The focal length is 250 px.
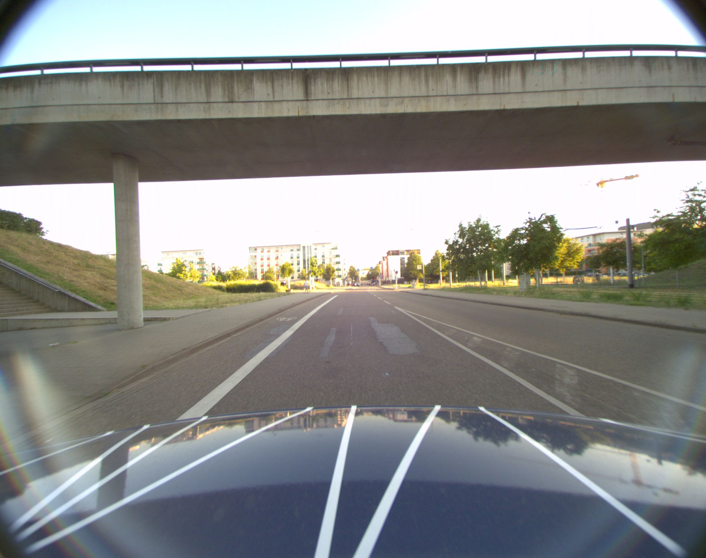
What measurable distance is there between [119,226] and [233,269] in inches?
2600

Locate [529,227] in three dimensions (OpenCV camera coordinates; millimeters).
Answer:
(12953, -4040, 18326)

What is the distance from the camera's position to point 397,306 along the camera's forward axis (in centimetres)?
1489

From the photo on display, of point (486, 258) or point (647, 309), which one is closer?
point (647, 309)

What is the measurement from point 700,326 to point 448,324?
6.89 metres

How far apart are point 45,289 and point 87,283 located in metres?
2.58

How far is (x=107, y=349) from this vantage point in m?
5.96

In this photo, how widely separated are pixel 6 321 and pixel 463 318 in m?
17.8

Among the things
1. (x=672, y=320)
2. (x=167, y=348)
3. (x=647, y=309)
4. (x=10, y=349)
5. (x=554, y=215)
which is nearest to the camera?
(x=167, y=348)

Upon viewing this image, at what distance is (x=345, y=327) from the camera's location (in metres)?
8.61

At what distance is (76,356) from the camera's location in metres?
5.50

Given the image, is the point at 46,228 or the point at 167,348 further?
the point at 46,228

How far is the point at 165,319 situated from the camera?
10504 mm

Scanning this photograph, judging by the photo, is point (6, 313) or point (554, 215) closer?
point (6, 313)

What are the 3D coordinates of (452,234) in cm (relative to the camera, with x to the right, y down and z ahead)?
(1060, -505, 2682)

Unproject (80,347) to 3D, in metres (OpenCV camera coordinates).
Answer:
(-6.95, 1.66, 6.29)

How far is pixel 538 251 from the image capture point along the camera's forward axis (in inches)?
675

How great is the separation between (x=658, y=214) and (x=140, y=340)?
37.4 meters

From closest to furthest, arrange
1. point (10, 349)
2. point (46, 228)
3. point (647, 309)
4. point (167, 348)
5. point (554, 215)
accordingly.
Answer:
point (167, 348), point (10, 349), point (647, 309), point (554, 215), point (46, 228)

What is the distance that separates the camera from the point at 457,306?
1404 cm

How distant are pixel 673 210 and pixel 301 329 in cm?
3317

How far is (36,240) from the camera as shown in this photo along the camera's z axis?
1748cm

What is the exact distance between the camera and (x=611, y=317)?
29.5ft
